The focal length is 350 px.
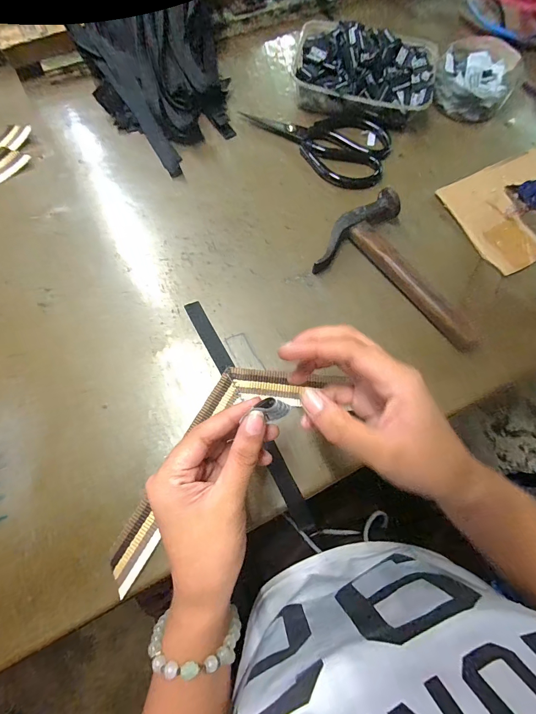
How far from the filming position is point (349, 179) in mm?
414

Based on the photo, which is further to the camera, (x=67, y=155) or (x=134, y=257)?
(x=67, y=155)

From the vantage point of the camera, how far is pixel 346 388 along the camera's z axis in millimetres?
248

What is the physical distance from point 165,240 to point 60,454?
0.241 metres

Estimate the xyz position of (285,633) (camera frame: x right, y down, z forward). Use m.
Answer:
(0.015, 0.231, 0.288)

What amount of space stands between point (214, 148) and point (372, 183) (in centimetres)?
19.6

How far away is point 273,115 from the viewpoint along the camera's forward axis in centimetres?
44.0

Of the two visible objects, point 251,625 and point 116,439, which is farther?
point 251,625

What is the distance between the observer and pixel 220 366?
33.9 cm

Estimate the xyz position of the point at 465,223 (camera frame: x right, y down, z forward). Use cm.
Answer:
(22.7, -15.4, 39.7)

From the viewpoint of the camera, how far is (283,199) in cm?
40.4

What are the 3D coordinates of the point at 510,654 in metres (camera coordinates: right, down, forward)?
(0.133, 0.163, 0.189)

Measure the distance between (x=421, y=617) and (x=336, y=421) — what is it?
0.156 metres

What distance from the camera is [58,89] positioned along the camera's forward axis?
1.459 ft

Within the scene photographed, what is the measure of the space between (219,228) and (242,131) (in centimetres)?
14.5

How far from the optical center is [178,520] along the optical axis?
0.655ft

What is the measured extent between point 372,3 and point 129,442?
27.65 inches

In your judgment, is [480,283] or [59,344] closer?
[59,344]

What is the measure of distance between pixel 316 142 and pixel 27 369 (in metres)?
0.414

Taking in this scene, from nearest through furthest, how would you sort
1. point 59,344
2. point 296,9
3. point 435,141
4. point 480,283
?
point 59,344 < point 480,283 < point 435,141 < point 296,9

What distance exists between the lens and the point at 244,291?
1.201ft

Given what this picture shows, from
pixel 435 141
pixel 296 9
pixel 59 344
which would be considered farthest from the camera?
pixel 296 9

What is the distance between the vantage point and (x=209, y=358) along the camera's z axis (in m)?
0.342
